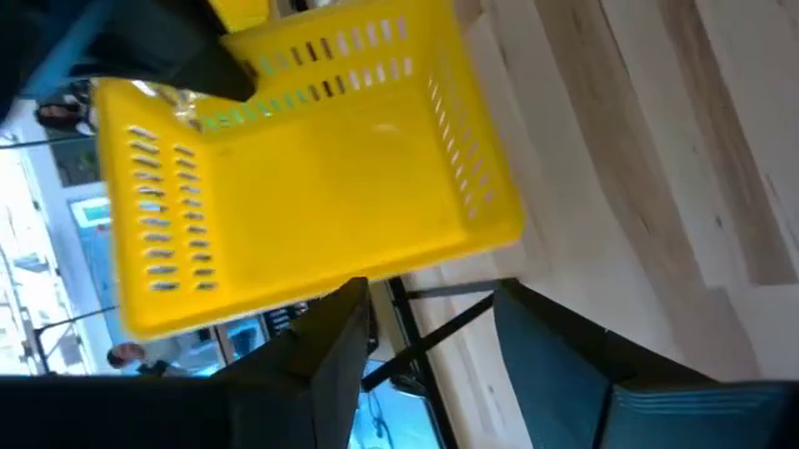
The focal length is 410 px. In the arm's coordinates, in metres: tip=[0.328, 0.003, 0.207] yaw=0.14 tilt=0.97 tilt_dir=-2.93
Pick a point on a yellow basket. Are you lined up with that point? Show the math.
Yellow basket: pixel (337, 182)
Going straight down, the gripper lands at: (744, 171)
Offset right in the picture ≈ -0.134 m
Offset up in the picture ≈ -0.006 m
Picture right, in the arm's axes = (cos(yaw), sin(yaw)) = (cos(0.14), sin(0.14)) = (0.990, 0.140)
Picture up, in the arm's axes = (-sin(yaw), cos(yaw)) = (-0.140, 0.990)
Move = offset right * picture right + offset up * picture up = -0.134 * (0.990, 0.140) + (-0.006) * (-0.140, 0.990) = (-0.132, -0.025) m
New position = tip + move = (0.328, 0.003) + (-0.132, -0.025) = (0.196, -0.022) m
Length of the move = sqrt((-0.132)^2 + (-0.025)^2) = 0.134 m
Lined up (within 0.02 m)? 0.134 >= 0.02, so no
